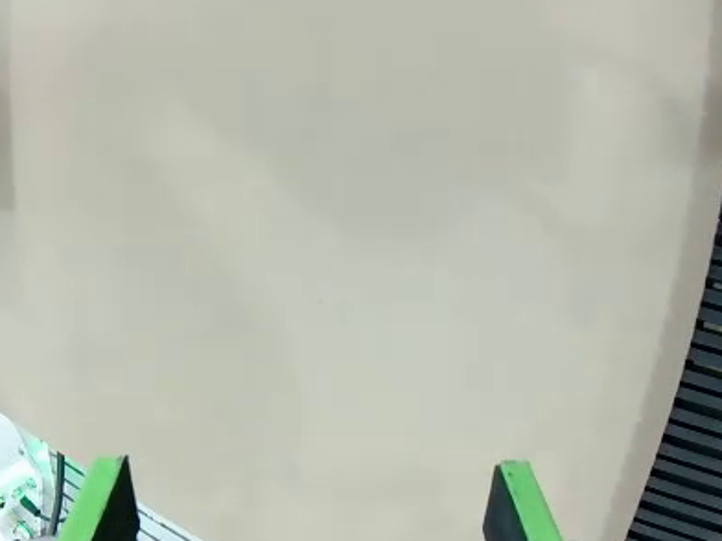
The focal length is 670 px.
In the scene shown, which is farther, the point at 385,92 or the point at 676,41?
the point at 385,92

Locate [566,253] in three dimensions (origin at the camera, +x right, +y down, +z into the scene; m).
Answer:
(0.085, -0.007, 0.263)

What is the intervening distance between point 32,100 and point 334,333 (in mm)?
288

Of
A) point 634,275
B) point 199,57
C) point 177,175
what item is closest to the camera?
point 634,275

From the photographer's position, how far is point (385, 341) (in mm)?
317

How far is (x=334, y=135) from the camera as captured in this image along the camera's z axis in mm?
307

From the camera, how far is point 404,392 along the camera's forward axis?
31.8cm

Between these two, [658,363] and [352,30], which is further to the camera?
[352,30]

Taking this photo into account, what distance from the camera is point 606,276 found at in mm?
256

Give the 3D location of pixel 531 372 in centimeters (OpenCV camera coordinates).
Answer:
(7.6, 4.4, 28.2)

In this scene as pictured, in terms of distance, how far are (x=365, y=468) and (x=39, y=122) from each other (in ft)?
1.071

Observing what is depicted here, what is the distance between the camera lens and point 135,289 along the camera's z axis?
0.406m

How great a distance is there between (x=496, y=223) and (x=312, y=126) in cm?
10.1

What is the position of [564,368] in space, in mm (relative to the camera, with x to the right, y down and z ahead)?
(88, 42, 274)

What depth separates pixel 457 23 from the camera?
263 mm

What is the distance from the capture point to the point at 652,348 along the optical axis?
0.824 ft

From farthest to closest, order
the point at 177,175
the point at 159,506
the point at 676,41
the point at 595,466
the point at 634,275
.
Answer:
1. the point at 159,506
2. the point at 177,175
3. the point at 595,466
4. the point at 634,275
5. the point at 676,41

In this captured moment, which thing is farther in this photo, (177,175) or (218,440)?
(218,440)

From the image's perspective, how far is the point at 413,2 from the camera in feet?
0.888

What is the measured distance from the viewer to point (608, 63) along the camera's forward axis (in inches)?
9.31

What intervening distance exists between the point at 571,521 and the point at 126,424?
1.027 feet

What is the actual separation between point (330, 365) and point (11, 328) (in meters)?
0.328

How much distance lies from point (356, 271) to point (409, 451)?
3.75 inches
